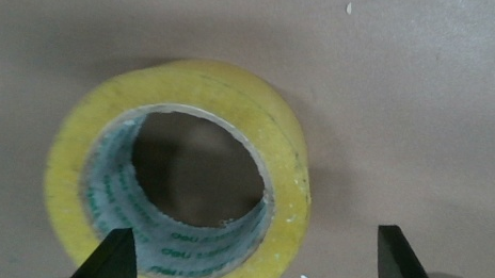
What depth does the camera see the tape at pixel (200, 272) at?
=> approx. 7.0 inches
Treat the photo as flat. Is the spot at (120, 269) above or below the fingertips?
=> below
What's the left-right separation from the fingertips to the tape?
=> left: 1.0 inches
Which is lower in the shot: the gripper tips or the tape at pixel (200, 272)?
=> the tape at pixel (200, 272)
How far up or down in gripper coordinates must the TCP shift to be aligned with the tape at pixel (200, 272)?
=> down: 0.9 inches
